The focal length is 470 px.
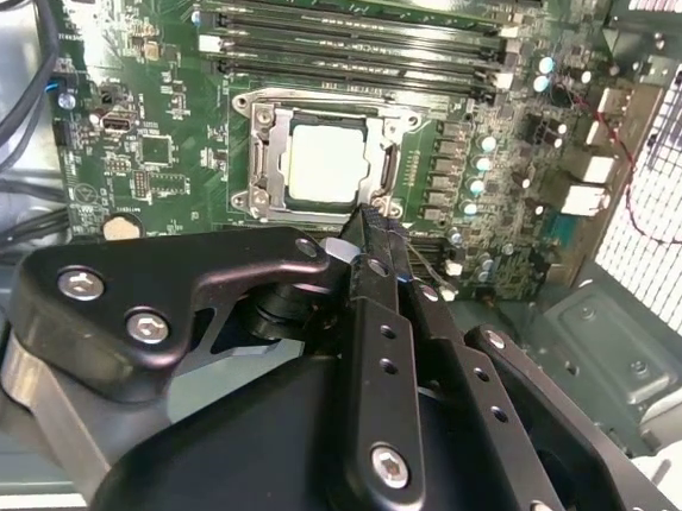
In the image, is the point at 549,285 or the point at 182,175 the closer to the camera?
the point at 182,175

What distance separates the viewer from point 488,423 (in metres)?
0.08

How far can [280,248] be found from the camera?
4.15 inches

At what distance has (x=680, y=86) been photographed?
0.23 metres

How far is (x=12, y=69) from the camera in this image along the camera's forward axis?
9.50 inches

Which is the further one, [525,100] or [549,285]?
[549,285]

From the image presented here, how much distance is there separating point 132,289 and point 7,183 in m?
0.26

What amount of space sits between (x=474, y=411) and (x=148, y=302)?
0.06 meters

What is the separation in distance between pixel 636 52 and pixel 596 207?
0.273 feet

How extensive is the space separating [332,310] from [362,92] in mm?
172

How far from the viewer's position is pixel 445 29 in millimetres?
241

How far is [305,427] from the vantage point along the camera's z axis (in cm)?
7.1

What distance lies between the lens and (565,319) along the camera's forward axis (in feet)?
0.89

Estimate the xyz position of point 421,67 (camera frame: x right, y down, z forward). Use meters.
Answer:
(0.043, -0.100, 0.250)

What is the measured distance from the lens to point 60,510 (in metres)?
0.17

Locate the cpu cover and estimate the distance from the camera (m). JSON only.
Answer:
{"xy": [320, 105], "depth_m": 0.252}

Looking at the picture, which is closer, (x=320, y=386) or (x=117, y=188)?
(x=320, y=386)

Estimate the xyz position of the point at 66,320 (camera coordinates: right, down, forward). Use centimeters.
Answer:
(-3.8, 0.9, 6.4)
